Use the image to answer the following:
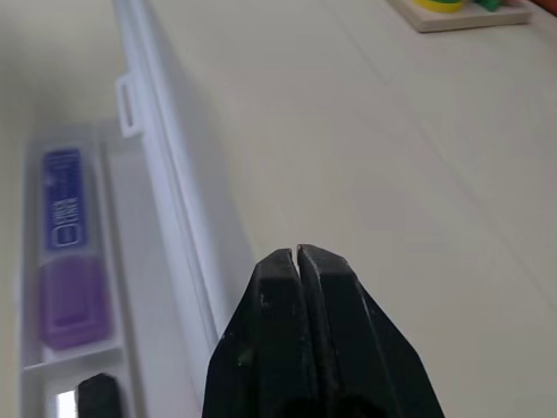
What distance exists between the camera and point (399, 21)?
416mm

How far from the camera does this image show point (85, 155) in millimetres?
241

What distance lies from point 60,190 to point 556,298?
268mm

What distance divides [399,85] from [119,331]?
27.2cm

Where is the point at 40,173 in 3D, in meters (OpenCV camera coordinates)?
(-0.132, -0.020, 0.238)

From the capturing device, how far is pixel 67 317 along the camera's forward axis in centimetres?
17.8

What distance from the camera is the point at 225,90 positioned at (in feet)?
1.006

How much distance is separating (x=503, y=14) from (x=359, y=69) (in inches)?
7.05

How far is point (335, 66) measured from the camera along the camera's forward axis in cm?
35.2

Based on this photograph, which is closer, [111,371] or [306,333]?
[306,333]

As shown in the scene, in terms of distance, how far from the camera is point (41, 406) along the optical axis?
0.169 m

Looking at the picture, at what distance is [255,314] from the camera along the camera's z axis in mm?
70

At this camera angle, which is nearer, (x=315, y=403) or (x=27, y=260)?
(x=315, y=403)

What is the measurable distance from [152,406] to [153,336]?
29mm

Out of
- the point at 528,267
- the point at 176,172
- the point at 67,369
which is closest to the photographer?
the point at 176,172

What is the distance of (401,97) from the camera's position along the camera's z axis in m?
0.340

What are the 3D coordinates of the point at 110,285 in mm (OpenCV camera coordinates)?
(-78, 36, 203)

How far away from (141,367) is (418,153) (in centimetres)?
21.7

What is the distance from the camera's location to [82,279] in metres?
0.187

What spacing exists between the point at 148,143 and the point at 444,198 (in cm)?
19.9

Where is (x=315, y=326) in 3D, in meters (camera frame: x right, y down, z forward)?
(0.006, 0.018, 0.069)

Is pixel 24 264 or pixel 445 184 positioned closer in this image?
pixel 24 264

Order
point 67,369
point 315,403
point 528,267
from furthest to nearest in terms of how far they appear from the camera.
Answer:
point 528,267, point 67,369, point 315,403
